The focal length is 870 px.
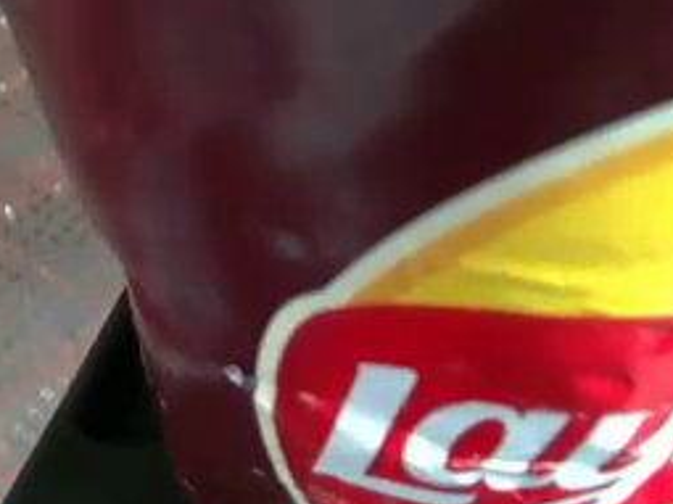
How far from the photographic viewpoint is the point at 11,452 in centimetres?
43.9

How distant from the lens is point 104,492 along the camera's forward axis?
0.266 feet

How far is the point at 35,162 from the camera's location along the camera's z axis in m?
0.545

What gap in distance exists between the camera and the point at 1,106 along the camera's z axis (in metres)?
0.558

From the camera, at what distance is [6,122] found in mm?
553
